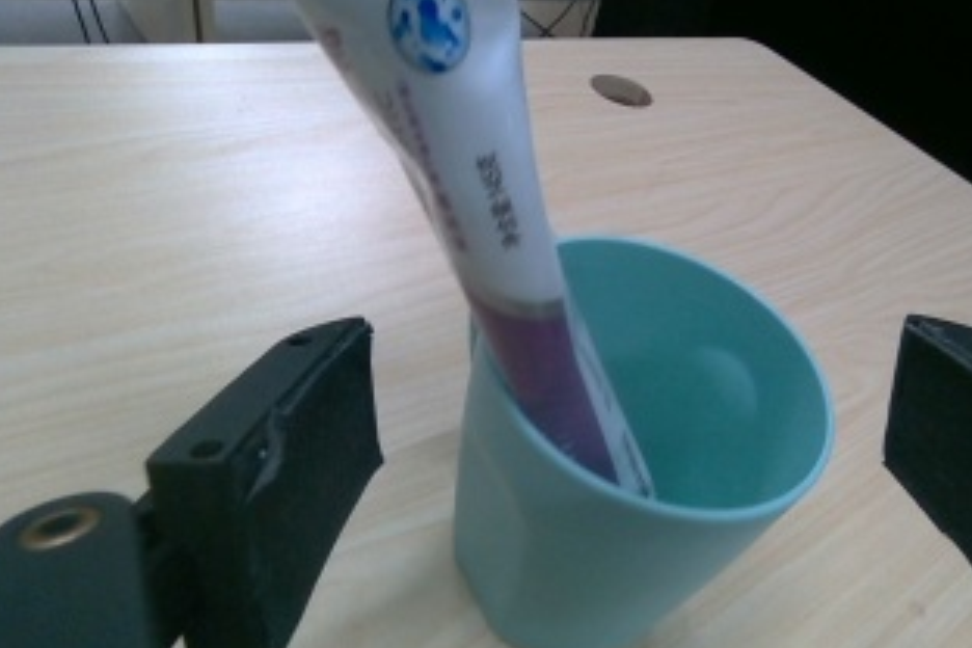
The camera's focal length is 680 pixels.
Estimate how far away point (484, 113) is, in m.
0.10
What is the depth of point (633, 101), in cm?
50.2
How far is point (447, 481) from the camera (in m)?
0.23
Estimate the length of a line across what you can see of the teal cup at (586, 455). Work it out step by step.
True size ≈ 11.6 cm
Edges: (462, 569), (757, 300)
Size in pixels = √((757 - 462)² + (569 - 300)²) = 399 px
